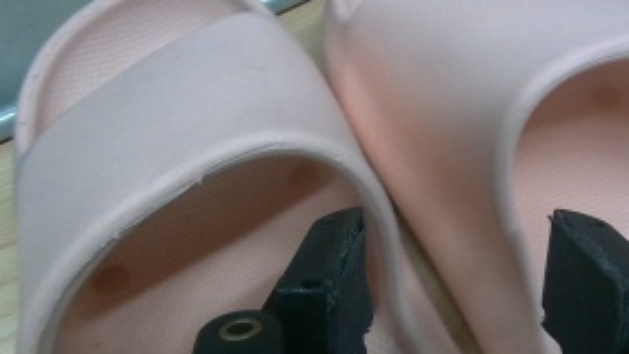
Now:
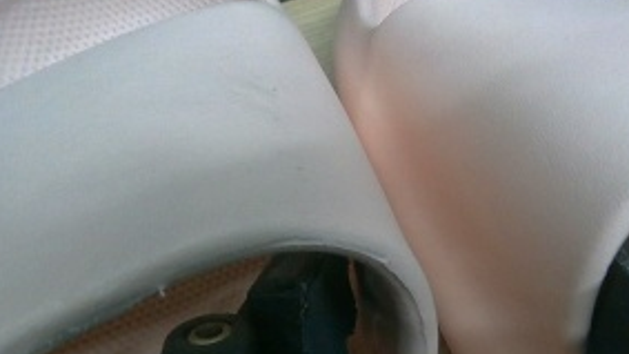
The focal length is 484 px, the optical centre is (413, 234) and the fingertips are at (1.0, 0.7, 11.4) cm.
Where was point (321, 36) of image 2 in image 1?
[313, 38]
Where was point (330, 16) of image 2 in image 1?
[318, 21]
